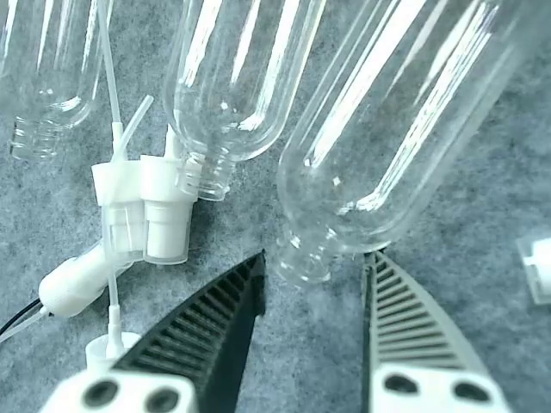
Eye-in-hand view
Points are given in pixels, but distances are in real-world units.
[request] Between the point at (504, 134) and the point at (435, 24), how far is it?
[reply] Roughly 3.6 cm.
[request] what is distance of the point at (435, 24) to the camera
[reply] Its depth is about 10.7 cm.
[request] What distance separates the point at (297, 209) from the camera?
[reply] The depth is 12.7 cm.
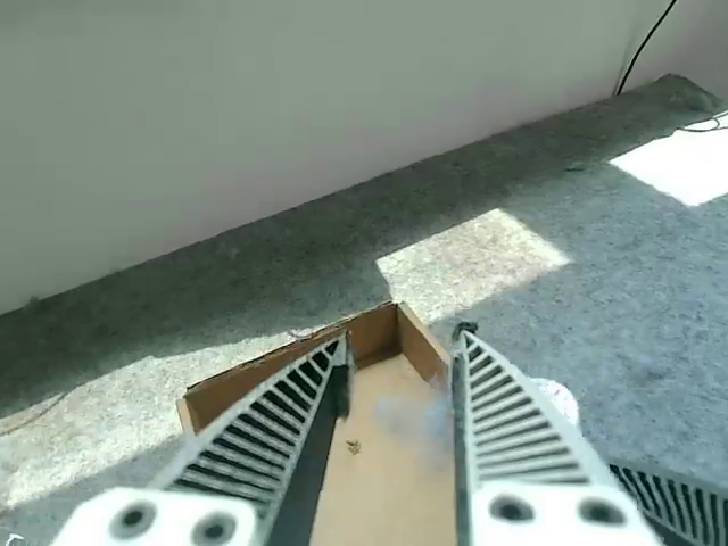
[request] Between the point at (49, 269) and the point at (141, 357), how far is it?
[reply] Roughly 11.9 cm.
[request] what is distance of the point at (49, 269) to the camera
[reply] Its depth is about 41.8 cm.
[request] What distance separates the point at (141, 357) from the camera?
[reply] The depth is 37.8 cm.
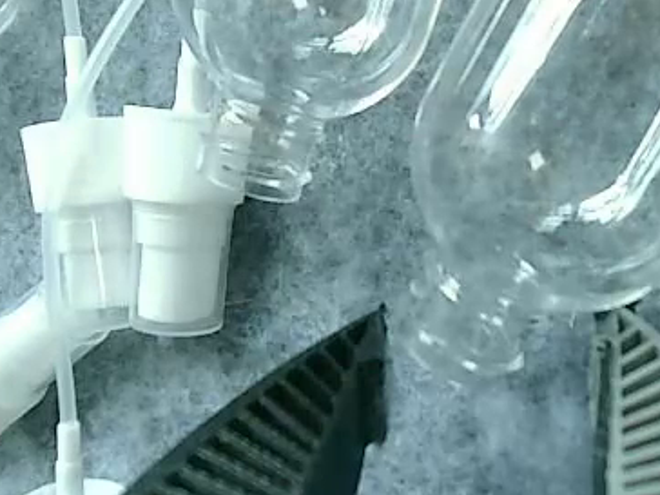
[request] Between the point at (539, 459) and the point at (330, 492), how far is it?
[reply] Roughly 3.8 cm.
[request] what is distance of the point at (330, 492) to the camera
[reply] Its depth is about 10.2 cm.
[request] What distance separates the point at (570, 46) from the camera?
[reply] The depth is 11.4 cm.
